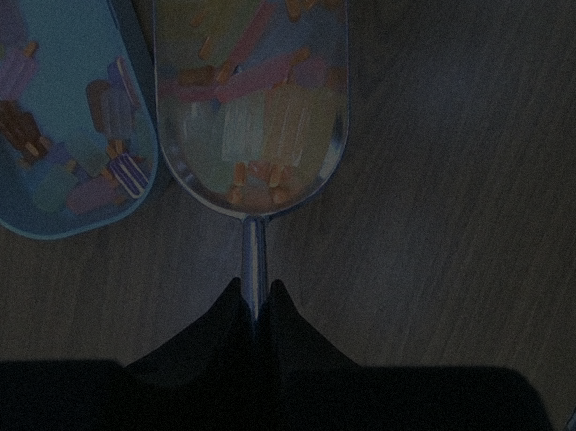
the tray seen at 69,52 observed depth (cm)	23.0
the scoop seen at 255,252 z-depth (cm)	12.3
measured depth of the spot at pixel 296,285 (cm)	25.5
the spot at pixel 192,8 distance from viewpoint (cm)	12.0
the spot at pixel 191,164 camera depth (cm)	12.4
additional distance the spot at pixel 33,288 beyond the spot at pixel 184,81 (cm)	13.9
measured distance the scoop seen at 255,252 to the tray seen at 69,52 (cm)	18.4
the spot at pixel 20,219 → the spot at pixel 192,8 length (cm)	16.3
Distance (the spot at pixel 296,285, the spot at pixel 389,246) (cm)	6.0
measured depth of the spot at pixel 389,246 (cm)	24.8
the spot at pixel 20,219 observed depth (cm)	21.8
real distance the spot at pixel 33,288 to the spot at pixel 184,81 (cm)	21.2
